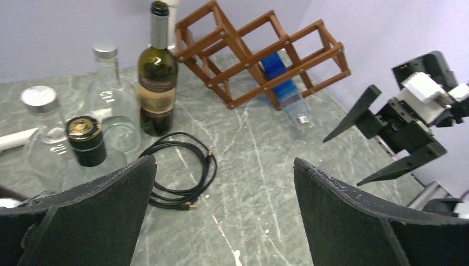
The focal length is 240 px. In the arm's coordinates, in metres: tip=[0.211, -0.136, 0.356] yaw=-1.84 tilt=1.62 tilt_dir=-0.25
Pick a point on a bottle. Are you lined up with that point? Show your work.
Bottle: at (157, 61)
Where the gripper would land if lowered straight down: below the picture
Gap right in the picture ≈ -0.102 m
Gap up in the picture ≈ 0.286 m
Picture right, in the arm's axes = (cos(yaw), sin(yaw)) = (cos(-1.84), sin(-1.84)) = (-0.266, -0.964)
Picture up, in the arm's axes = (-sin(yaw), cos(yaw)) = (0.964, -0.266)
Move = gap right × picture right + gap up × picture up = -0.102 × (-0.266, -0.964) + 0.286 × (0.964, -0.266) = (0.303, 0.022) m
Target = tip + move = (0.211, -0.136) + (0.303, 0.022) = (0.514, -0.114) m
Distance to move = √(0.303² + 0.022²) = 0.304 m
Lined up (within 0.02 m)? 0.304 ≥ 0.02, so no
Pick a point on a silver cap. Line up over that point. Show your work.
Silver cap: at (104, 48)
Where the gripper would land if lowered straight down: below the picture
Gap right in the picture ≈ -0.167 m
Gap up in the picture ≈ 0.238 m
Picture right, in the arm's axes = (cos(yaw), sin(yaw)) = (cos(-1.84), sin(-1.84)) = (-0.266, -0.964)
Picture up, in the arm's axes = (-sin(yaw), cos(yaw)) = (0.964, -0.266)
Move = gap right × picture right + gap up × picture up = -0.167 × (-0.266, -0.964) + 0.238 × (0.964, -0.266) = (0.274, 0.098) m
Target = tip + move = (0.211, -0.136) + (0.274, 0.098) = (0.485, -0.038) m
Distance to move = √(0.274² + 0.098²) = 0.291 m
Already lined up (within 0.02 m)? 0.291 ≥ 0.02, so no
